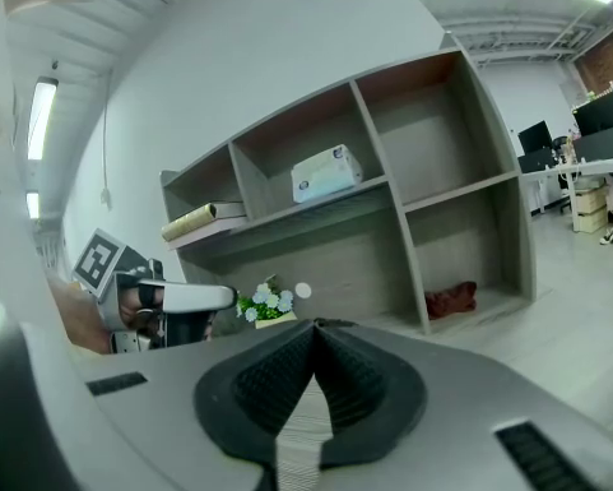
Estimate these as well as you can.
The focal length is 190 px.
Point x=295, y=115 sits 38.3 cm from the camera.
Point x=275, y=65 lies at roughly 45.6 cm from the camera.
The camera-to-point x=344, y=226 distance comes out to 49.4 cm.
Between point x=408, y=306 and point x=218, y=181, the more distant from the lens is point x=218, y=181.
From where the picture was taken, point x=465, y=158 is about 35.4 cm away.
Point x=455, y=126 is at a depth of 34.3 cm.
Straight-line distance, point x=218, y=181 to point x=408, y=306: 70.0 cm.
